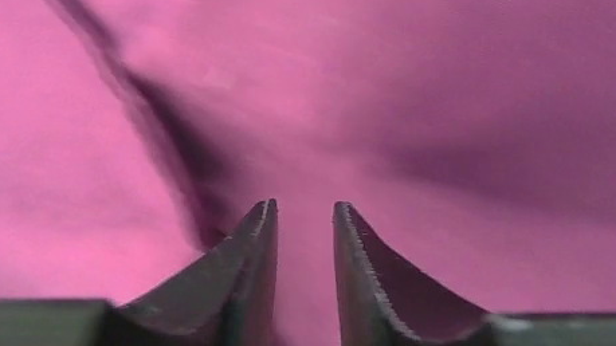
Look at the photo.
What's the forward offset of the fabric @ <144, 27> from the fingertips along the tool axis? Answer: Approx. 2.7 inches
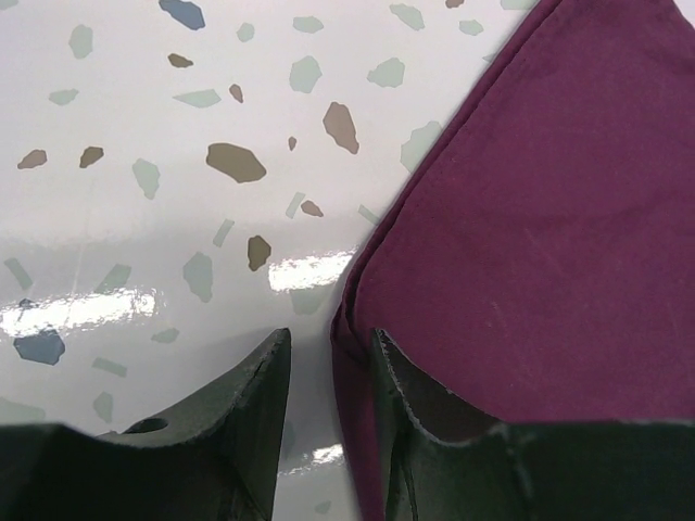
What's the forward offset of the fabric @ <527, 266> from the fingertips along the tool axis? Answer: Approx. 1.5 inches
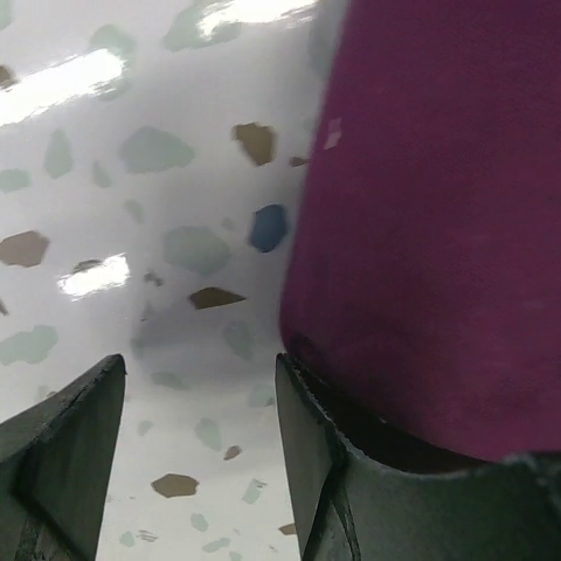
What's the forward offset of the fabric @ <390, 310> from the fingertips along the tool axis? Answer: Approx. 0.5 inches
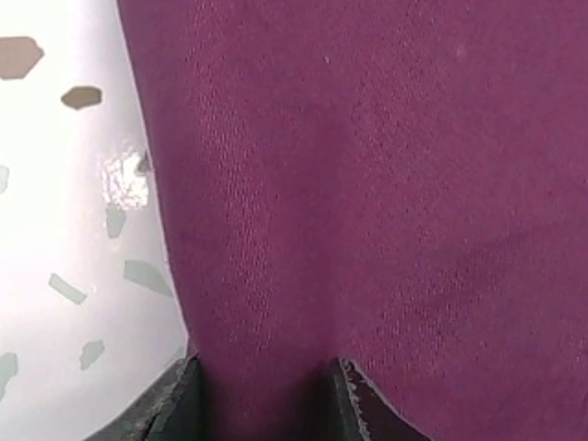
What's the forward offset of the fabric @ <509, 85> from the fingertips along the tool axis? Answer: Approx. 2.6 inches
